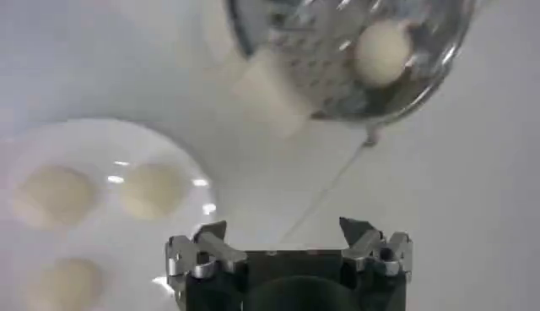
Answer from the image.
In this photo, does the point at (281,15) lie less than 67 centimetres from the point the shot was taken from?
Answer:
yes
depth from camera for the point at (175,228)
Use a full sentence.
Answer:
Measured from the camera, the point at (175,228) is 45.2 centimetres away.
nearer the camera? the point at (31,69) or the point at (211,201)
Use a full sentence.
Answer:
Of the point at (31,69) and the point at (211,201), the shallower in depth is the point at (31,69).
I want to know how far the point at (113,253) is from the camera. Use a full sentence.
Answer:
The image puts the point at (113,253) at a depth of 41.7 centimetres.
